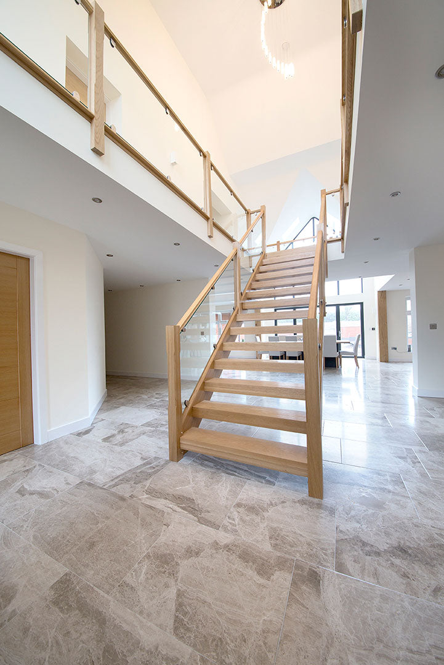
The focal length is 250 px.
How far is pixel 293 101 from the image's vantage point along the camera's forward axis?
7.12 metres

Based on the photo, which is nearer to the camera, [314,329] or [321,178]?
[314,329]

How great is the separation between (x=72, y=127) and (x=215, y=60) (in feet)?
23.0

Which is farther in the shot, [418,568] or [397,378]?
[397,378]

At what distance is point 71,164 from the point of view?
214 cm

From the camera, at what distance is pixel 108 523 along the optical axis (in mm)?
1579

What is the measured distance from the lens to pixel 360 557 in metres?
1.30

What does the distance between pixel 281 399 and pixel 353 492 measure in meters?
2.46

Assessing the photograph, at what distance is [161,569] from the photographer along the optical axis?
49.3 inches

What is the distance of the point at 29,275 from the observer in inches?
114

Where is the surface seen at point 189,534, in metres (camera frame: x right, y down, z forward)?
(-0.19, 1.20, 1.47)

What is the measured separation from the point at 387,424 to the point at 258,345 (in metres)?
1.92

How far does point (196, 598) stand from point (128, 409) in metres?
3.33

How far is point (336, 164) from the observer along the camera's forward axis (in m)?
7.99

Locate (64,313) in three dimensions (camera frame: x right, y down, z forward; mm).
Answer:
(-2052, -253, 3221)

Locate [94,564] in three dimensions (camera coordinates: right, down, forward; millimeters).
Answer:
(-670, 1219, 1296)

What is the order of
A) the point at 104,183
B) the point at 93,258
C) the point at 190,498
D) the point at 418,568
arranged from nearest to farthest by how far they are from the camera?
the point at 418,568
the point at 190,498
the point at 104,183
the point at 93,258

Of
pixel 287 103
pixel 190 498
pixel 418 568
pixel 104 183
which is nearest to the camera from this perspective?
pixel 418 568

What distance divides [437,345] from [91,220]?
593 cm

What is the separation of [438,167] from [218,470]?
3443 mm

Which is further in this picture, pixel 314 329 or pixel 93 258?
pixel 93 258

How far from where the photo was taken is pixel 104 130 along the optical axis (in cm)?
230

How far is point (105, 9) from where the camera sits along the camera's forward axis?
4008mm
